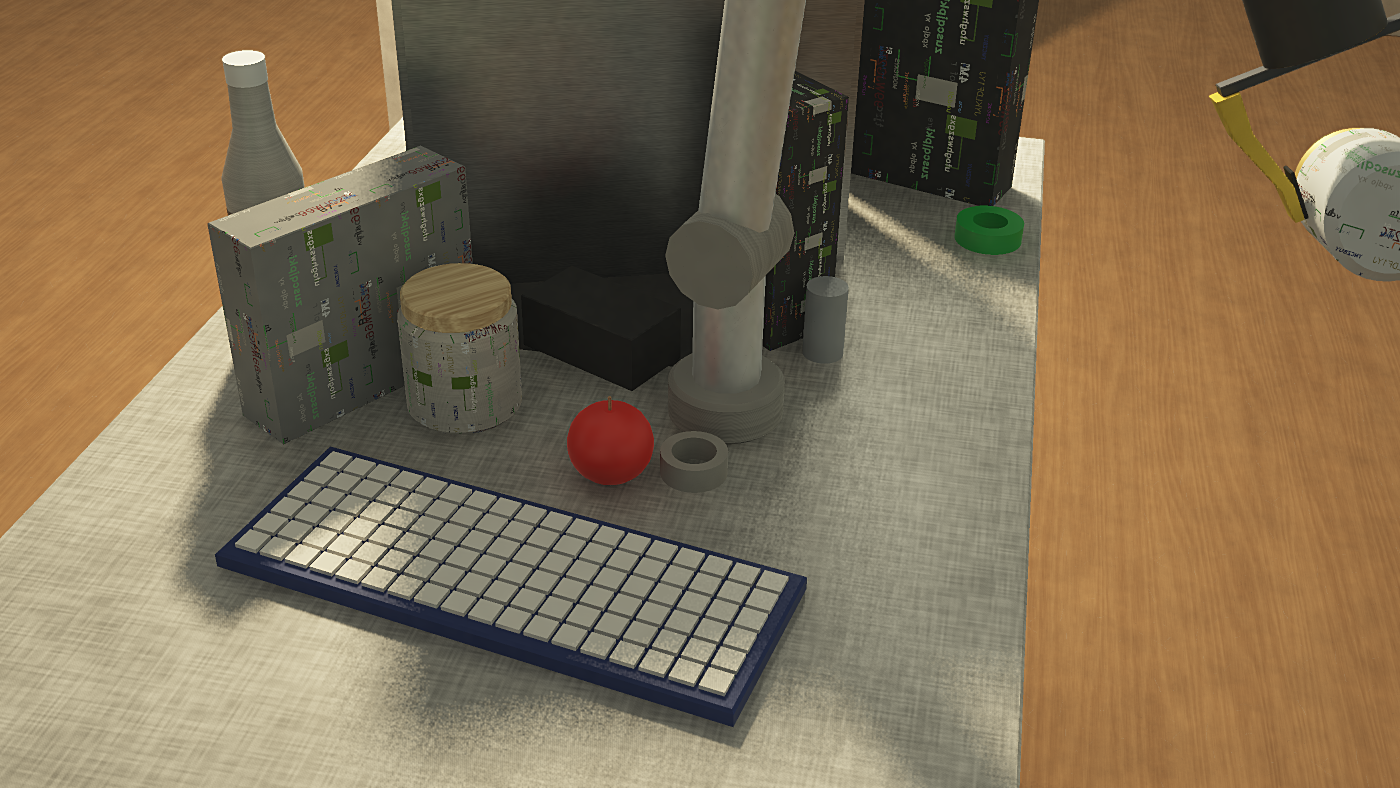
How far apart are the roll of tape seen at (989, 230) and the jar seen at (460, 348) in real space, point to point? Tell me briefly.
About 0.532 m apart.
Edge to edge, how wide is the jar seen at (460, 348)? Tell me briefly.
About 0.084 m, judging by the image.
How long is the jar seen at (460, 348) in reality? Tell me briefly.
I make the jar seen at (460, 348) about 0.124 m.
